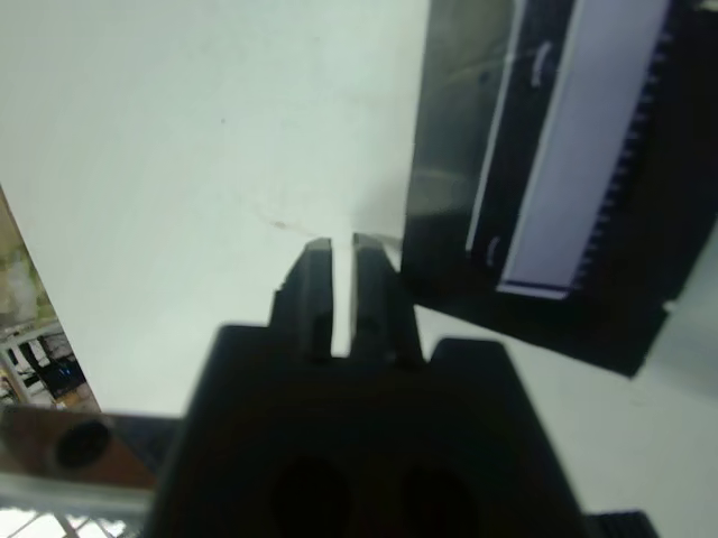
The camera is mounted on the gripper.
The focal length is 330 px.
Q1. Along the viewing direction, how far away is pixel x=223, y=277 in m? Just the number.
A1. 0.184

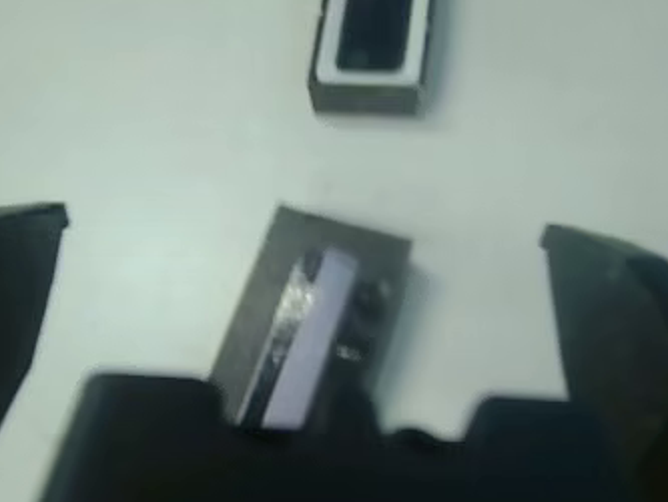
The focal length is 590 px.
Q2. Along the viewing direction, how far away is pixel x=267, y=258 in m? Just the number.
A2. 0.220

